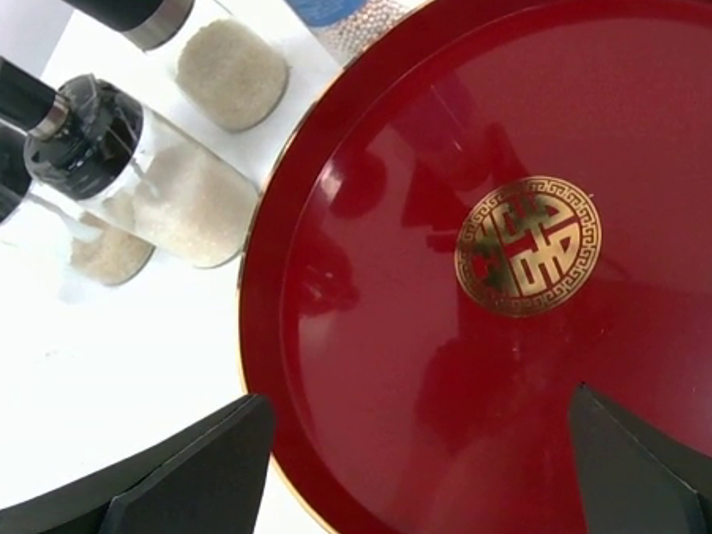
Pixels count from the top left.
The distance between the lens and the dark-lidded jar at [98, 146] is 29 centimetres.
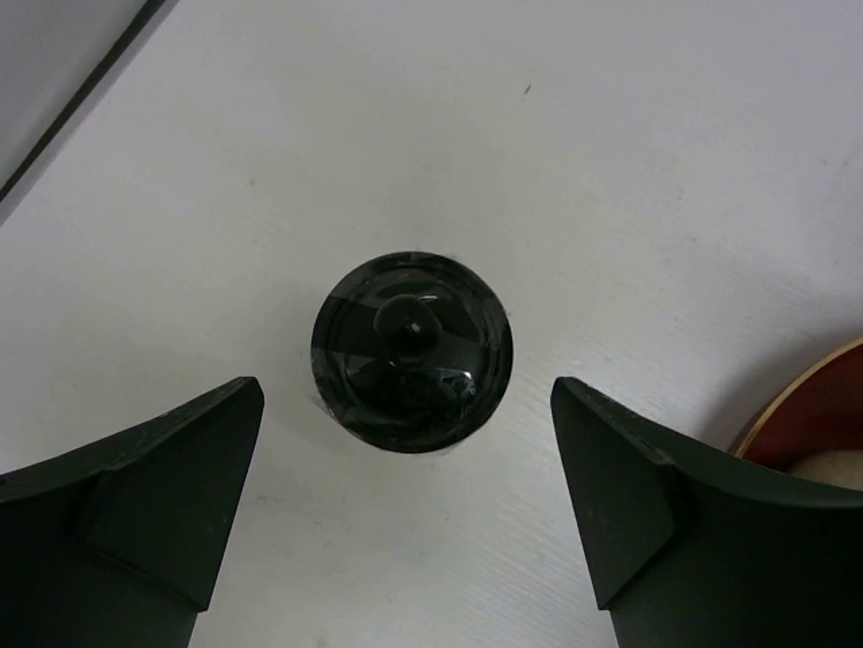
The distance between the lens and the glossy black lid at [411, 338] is 15 centimetres.
